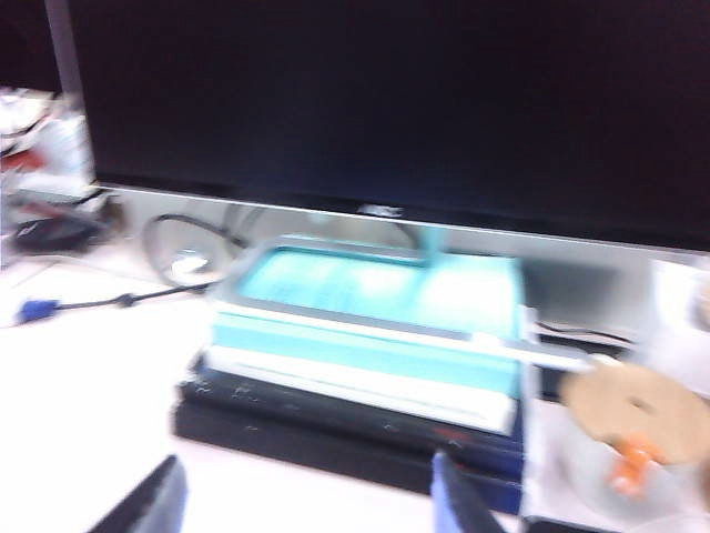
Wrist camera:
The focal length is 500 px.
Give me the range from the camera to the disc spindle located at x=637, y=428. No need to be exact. Close to 35 centimetres.
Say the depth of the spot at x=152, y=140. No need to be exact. The depth is 42 centimetres.
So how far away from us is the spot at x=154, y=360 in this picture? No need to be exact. That's 52 centimetres.
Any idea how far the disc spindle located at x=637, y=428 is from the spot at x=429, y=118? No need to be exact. My estimate is 26 centimetres.
